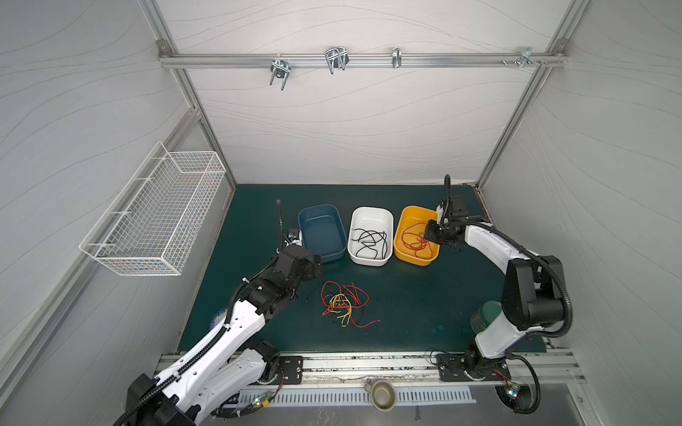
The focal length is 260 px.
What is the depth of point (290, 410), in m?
0.692
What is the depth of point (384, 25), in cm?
76.7
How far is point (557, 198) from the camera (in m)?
0.823
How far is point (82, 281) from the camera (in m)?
0.520
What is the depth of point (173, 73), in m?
0.840
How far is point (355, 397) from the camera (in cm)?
71.0
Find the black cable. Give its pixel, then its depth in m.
(369, 239), 1.042 m
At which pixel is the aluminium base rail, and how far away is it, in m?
(455, 368), 0.747 m
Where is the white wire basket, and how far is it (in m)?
(155, 223), 0.697 m
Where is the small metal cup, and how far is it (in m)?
(383, 394), 0.704 m
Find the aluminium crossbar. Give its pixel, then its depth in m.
(349, 59), 0.793 m
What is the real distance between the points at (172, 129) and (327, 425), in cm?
98.2
